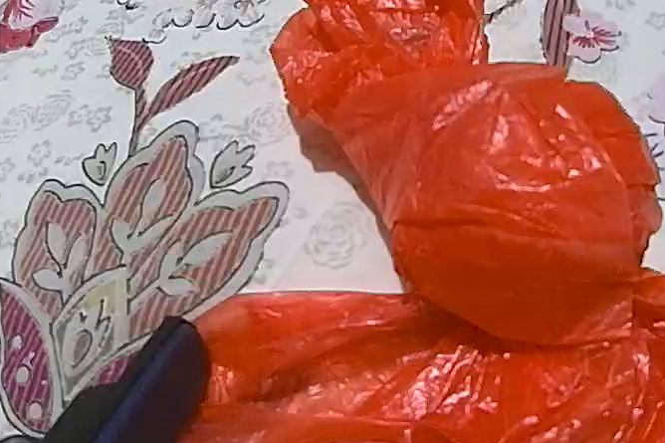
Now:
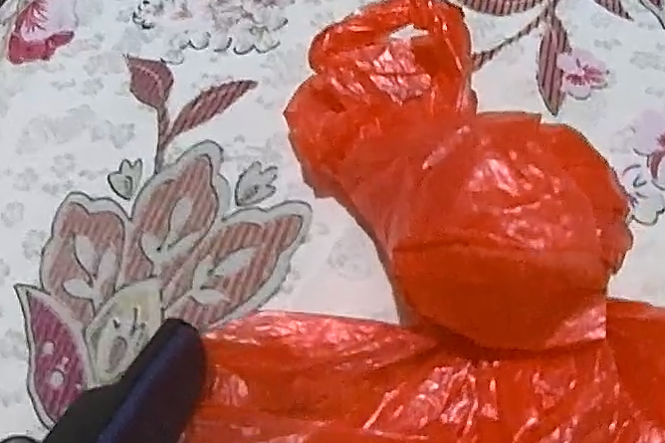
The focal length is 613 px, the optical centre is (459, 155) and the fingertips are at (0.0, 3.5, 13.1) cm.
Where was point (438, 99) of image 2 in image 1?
[447, 43]
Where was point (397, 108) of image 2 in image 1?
[401, 51]
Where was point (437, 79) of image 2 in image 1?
[447, 19]
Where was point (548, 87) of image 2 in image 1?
[553, 50]
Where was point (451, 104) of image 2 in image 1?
[462, 50]
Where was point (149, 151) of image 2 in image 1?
[125, 134]
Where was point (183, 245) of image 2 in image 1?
[154, 232]
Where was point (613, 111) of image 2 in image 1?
[626, 76]
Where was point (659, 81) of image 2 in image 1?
out of view
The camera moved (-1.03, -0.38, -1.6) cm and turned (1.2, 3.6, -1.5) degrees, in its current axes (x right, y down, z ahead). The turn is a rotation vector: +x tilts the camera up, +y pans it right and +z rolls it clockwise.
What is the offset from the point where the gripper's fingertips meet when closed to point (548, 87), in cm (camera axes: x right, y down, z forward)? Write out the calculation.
Match in image 1: (553, 50)
Lens distortion: small
With the camera's turn undone = (553, 50) rotated by (-1.2, -3.6, 1.5) degrees = (516, 66)
Parallax in x = 516 - 548 = -32 px
Pixels from centre = 516 - 459 = 57 px
Depth = (focal length · move right - pixels from centre · move ahead) / parallax = (613 · (-1.03) - 57 · (-1.6)) / (-32) = (-631.39 - (-91.2)) / (-32) = -540.19 / (-32) = 16.9 cm
Right of the camera = (x - centre x) · depth / focal length = (548 - 459) · 16.9 / 613 = 2.5 cm
Down from the camera = (y - centre y) · depth / focal length = (87 - 155) · 16.9 / 613 = -1.9 cm
Offset = (right, down, depth) - fingertips = (2.5, -1.9, 16.9) - (0.0, 3.5, 13.1) = (2.5, -5.4, 3.8) cm
If I closed now, would that point be between the fingertips? no
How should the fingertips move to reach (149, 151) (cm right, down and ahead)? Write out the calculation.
Match in image 1: (125, 134)
Lens distortion: too large to triangulate
Depth ≈ 15.1 cm
Right of the camera ≈ -8.4 cm
Down from the camera ≈ -0.1 cm
Offset = (right, down, depth) - fingertips = (-8.4, -0.1, 15.1) - (0.0, 3.5, 13.1) = (-8.4, -3.6, 2.0) cm
If I closed now, would that point be between the fingertips? no
